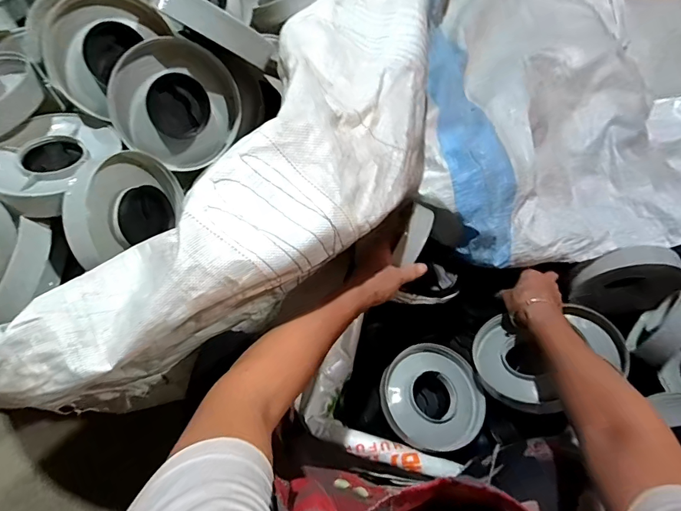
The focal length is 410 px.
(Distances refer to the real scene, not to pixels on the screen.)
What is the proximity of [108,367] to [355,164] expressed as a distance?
0.315m

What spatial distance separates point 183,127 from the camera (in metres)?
0.519

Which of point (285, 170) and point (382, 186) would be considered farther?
point (382, 186)

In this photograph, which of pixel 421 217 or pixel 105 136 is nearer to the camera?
pixel 105 136

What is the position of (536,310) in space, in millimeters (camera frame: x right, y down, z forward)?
(273, 77, 606)

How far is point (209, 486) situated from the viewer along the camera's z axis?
0.233 m

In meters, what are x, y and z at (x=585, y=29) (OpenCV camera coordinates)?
(0.448, -0.416, 0.804)

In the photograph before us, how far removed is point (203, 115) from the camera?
525 mm

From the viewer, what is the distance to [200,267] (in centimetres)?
34.1

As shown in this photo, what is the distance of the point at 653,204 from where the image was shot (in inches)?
28.18

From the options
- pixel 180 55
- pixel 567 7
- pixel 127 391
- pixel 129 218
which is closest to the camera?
pixel 129 218

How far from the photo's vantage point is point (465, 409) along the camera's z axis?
2.197ft

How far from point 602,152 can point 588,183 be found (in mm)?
65

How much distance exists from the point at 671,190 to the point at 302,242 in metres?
0.684

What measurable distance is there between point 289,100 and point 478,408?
0.543 m

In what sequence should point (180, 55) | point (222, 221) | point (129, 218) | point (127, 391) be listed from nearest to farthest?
point (222, 221) → point (129, 218) → point (180, 55) → point (127, 391)

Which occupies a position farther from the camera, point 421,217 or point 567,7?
point 567,7

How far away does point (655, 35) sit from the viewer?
107.4cm

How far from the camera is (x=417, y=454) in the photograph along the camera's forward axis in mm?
636

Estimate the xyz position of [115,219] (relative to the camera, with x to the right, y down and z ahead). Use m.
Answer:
(-0.249, -0.039, 0.438)

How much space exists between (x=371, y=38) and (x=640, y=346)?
651mm

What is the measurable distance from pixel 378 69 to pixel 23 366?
523mm

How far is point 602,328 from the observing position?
692 mm
